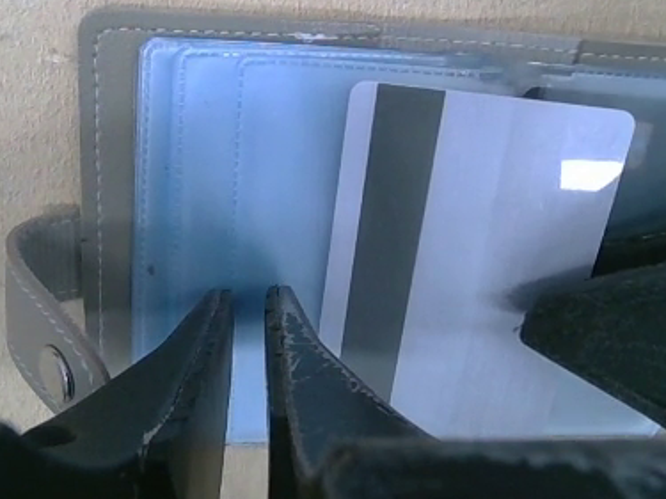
Q1. The grey card holder at x=61, y=357 is the goal: which vertical direction on screen gets the white credit card at x=476, y=196 there?
A1. down

Q2. Is the grey card holder at x=61, y=357 to the left or right of the white credit card at x=476, y=196 in the image?
A2. left

